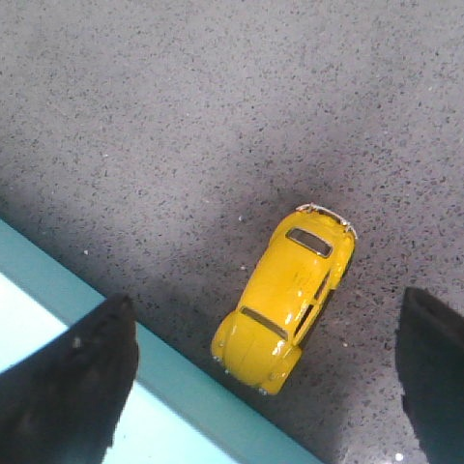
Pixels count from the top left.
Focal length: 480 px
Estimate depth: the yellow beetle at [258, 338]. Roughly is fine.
About 25 cm.
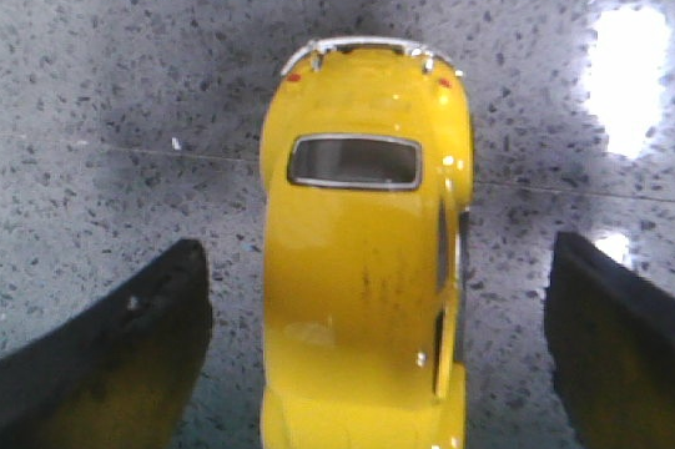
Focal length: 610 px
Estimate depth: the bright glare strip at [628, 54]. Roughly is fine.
About 14 cm.
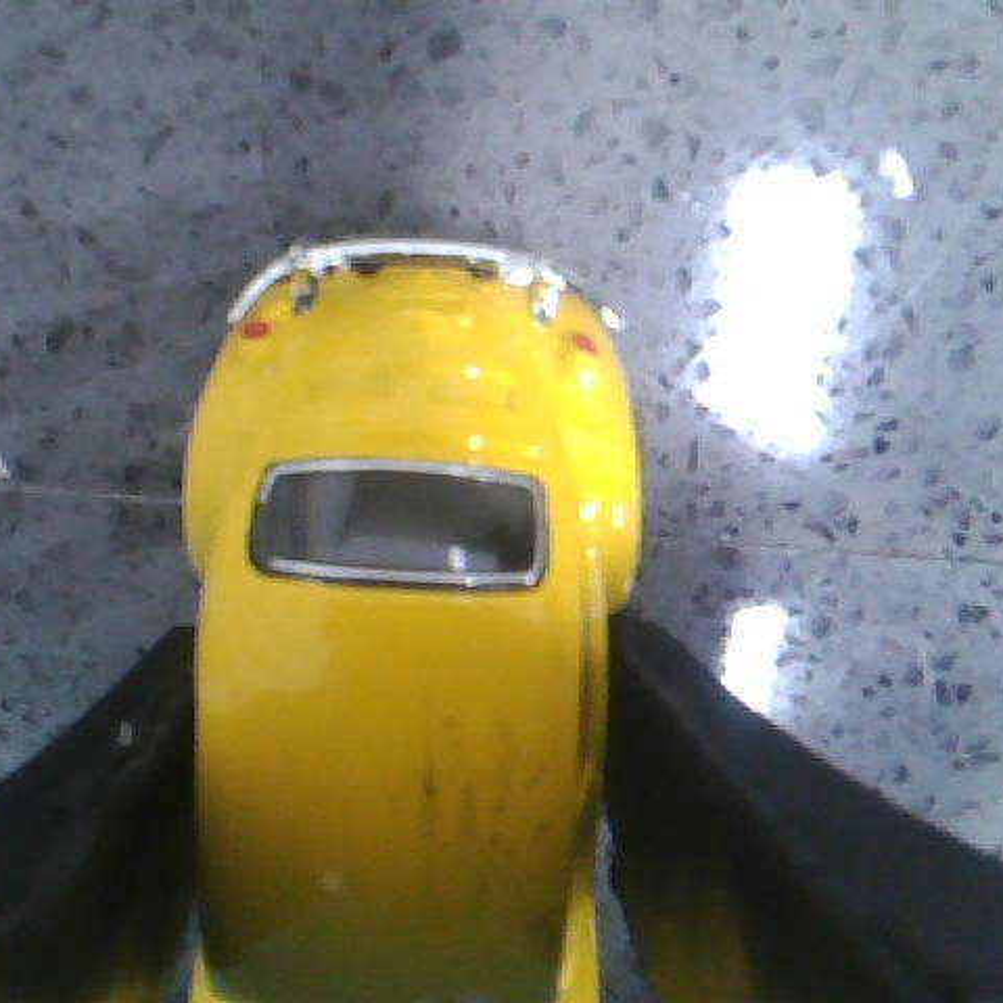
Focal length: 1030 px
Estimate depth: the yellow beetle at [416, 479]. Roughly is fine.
About 9 cm.
